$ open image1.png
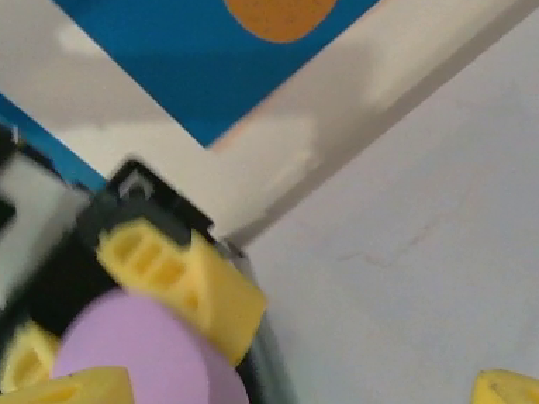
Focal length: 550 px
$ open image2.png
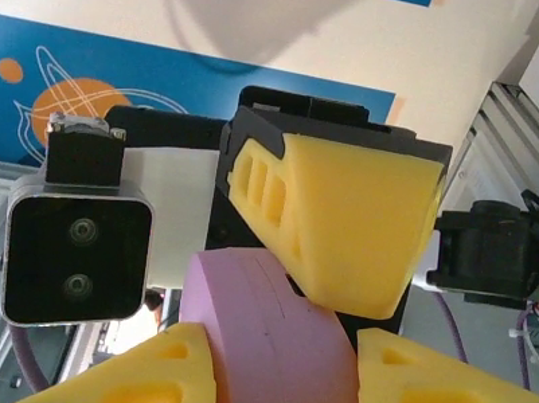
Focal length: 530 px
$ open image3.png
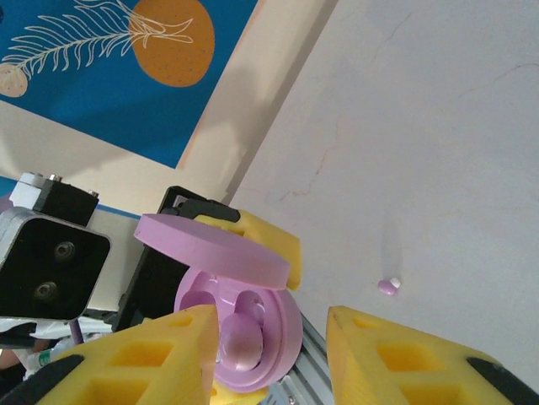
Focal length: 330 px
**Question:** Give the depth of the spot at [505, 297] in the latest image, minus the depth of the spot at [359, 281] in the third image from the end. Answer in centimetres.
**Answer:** -29.2 cm

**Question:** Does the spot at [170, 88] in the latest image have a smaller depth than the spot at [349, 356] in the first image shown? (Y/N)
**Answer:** N

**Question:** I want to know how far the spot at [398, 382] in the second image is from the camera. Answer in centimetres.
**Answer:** about 7.2 cm

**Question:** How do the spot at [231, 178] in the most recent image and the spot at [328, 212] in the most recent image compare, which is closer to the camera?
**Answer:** the spot at [328, 212] in the most recent image

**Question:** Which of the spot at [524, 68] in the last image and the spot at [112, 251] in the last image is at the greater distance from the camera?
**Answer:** the spot at [524, 68] in the last image

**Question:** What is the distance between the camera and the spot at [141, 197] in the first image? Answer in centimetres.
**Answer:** about 19.1 cm

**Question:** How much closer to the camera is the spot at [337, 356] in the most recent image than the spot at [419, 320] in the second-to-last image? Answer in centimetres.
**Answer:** 74.4 cm

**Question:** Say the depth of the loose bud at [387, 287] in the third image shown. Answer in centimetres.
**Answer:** about 39.6 cm

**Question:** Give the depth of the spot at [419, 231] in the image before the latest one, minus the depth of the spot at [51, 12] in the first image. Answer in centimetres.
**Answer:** -52.9 cm

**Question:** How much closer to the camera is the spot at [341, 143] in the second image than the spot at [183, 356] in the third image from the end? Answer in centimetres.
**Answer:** 3.0 cm

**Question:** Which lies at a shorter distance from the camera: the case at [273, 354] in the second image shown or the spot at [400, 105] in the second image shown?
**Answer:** the case at [273, 354] in the second image shown

